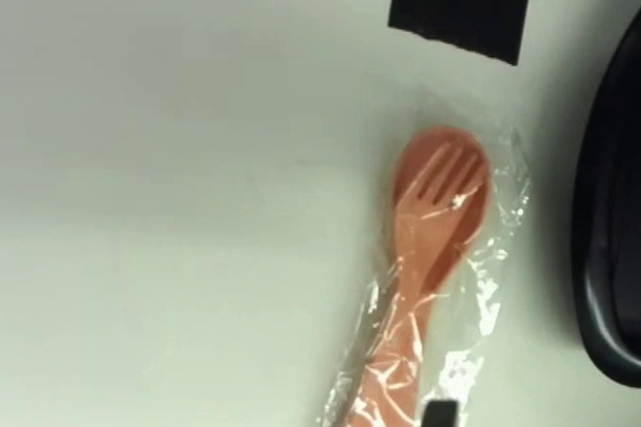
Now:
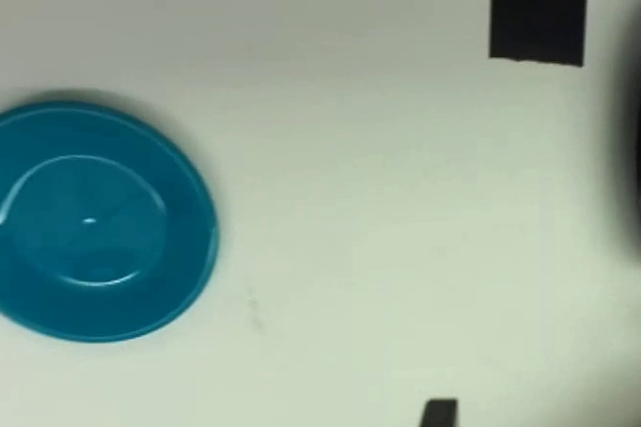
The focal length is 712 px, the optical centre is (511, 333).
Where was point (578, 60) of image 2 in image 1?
[511, 58]
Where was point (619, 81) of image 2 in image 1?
[559, 97]
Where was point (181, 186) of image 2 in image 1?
out of view
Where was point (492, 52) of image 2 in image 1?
[393, 18]
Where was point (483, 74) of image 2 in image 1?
[372, 51]
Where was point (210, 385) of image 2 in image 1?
out of view
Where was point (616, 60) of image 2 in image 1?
[558, 70]
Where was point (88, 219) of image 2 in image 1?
out of view
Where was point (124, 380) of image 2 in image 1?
out of view
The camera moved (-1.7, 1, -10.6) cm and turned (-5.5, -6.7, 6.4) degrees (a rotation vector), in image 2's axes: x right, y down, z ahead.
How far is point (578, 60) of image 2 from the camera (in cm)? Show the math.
Match in image 1: (511, 58)
Lens distortion: small
Corrected for the turn = (511, 58) rotated by (5.5, 6.7, -6.4) degrees = (560, -28)
Shift in y = -28 − 60 = -88 px
Pixels from centre = -28 − 333 = -361 px
Depth = (focal length × move down − pixels from centre × move ahead) ÷ shift = (712 × 1 − (-361) × (-10.6)) ÷ (-88) = (712 − 3826.6) ÷ (-88) = -3114.6 ÷ (-88) = 35.4 cm
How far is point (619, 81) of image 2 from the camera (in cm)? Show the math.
Match in image 1: (559, 97)
Lens distortion: small
Corrected for the turn = (559, 97) rotated by (5.5, 6.7, -6.4) degrees = (615, 6)
Shift in y = 6 − 81 = -75 px
Pixels from centre = 6 − 333 = -327 px
Depth = (focal length × move down − pixels from centre × move ahead) ÷ shift = (712 × 1 − (-327) × (-10.6)) ÷ (-75) = (712 − 3466.2) ÷ (-75) = -2754.2 ÷ (-75) = 36.7 cm
